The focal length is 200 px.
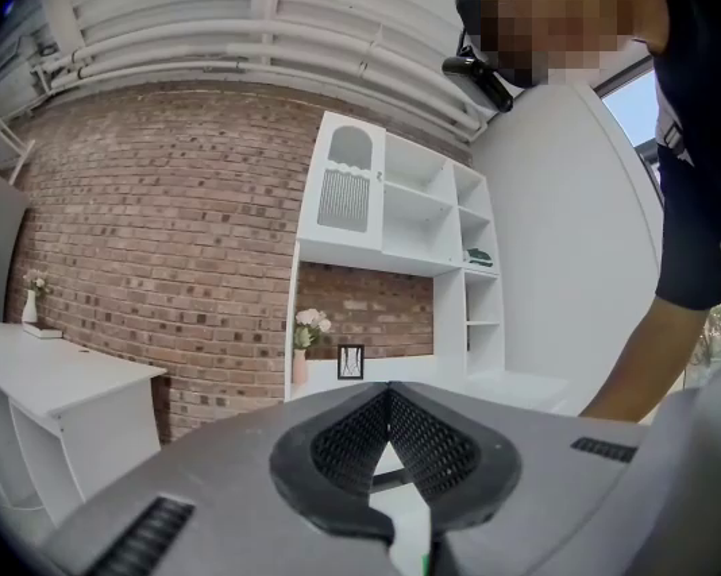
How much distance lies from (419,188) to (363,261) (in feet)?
2.269

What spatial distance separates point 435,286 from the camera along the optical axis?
3.500 feet

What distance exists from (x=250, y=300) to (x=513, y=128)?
2159 mm

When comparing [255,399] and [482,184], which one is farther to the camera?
[482,184]

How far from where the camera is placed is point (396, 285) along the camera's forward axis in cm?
111.5

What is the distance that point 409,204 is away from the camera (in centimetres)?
96.7

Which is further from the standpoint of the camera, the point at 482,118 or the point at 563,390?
the point at 482,118

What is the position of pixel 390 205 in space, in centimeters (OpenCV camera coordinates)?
(15.1, -42.7, 99.3)

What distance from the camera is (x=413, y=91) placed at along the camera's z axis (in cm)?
103.5

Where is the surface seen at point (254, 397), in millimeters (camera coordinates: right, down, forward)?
(-487, 493, 833)

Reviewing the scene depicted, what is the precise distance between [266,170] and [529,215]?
1.644 meters

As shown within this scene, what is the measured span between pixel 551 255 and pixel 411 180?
995 millimetres

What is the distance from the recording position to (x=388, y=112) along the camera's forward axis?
4.264 feet

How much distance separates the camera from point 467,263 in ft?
2.986

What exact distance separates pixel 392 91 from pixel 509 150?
39.92 inches

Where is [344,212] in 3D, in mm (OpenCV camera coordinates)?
(-62, -281, 731)

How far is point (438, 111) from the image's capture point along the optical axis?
1.204 metres

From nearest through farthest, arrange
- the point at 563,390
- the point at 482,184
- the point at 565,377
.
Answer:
the point at 563,390 < the point at 565,377 < the point at 482,184

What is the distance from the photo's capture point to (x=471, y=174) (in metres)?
1.045

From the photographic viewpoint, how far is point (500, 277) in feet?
3.190

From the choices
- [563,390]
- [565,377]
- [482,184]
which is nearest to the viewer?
[563,390]

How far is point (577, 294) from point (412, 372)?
39.30 inches

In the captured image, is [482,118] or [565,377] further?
[482,118]
